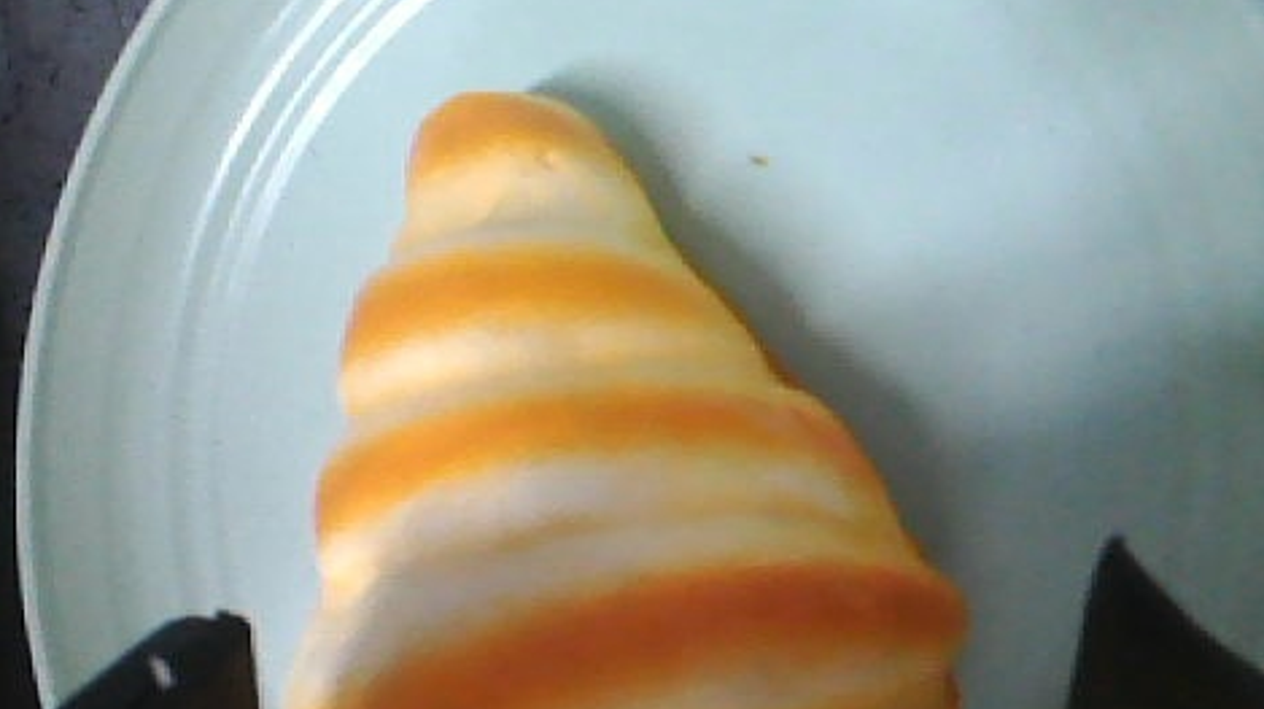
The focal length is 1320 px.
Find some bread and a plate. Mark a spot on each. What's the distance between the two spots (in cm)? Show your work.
Bread: at (623, 694), depth: about 12.4 cm
Plate: at (941, 74), depth: about 17.1 cm
Gap across the image: about 7.9 cm
Depth gap = 17.1 - 12.4 = 4.7 cm
Distance = sqrt(gap across the image^2 + depth gap^2) = sqrt(7.9^2 + 4.7^2) = 9.2 cm
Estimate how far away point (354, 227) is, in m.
0.22
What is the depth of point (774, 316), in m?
0.18
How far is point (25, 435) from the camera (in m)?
0.22
